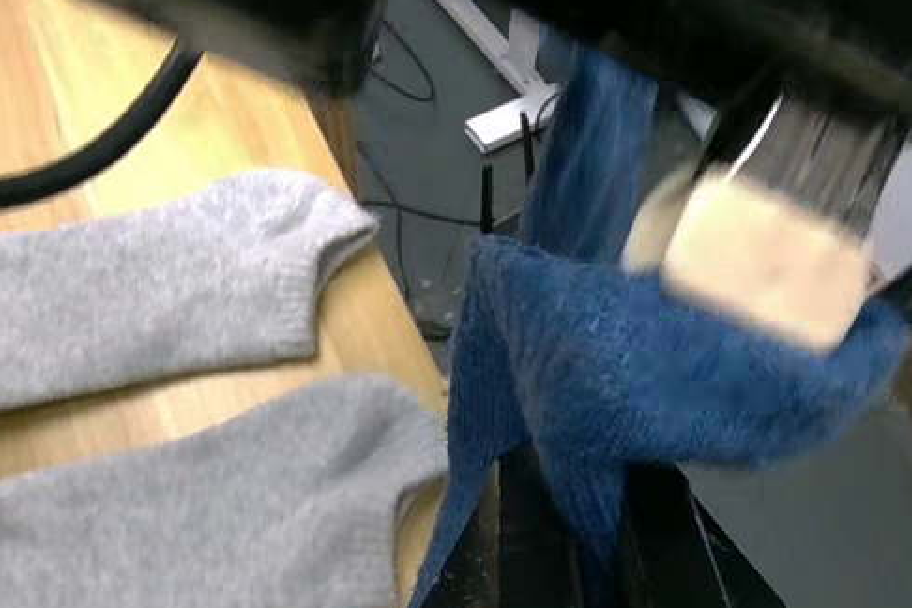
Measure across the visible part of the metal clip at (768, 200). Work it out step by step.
Real size ≈ 2.2 cm
Endpoints: (730, 316), (803, 99)
Size in the image = √((803 − 730)² + (316 − 99)²) = 229 px
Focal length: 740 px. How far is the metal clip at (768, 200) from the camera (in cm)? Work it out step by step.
Depth = focal length × real size ÷ size in the image = 740 × 2.2 ÷ 229 = 7.1 cm
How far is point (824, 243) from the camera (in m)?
0.074
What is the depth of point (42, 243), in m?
0.282
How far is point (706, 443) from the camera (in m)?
0.072
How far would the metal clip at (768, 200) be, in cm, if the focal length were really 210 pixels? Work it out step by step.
Depth = focal length × real size ÷ size in the image = 210 × 2.2 ÷ 229 = 2.0 cm
